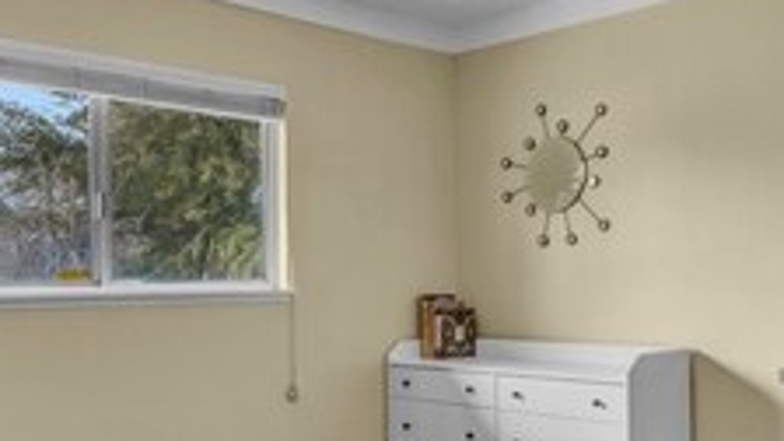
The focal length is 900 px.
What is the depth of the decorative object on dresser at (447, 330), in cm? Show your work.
Edge pixels: (447, 292), (447, 359)
Actual size ≈ 33.4 cm
Size in the image = 359 − 292 = 67 px
Distance from the camera = focal length × actual size / size in the image = 900 × 33.4 / 67 = 448.7 cm
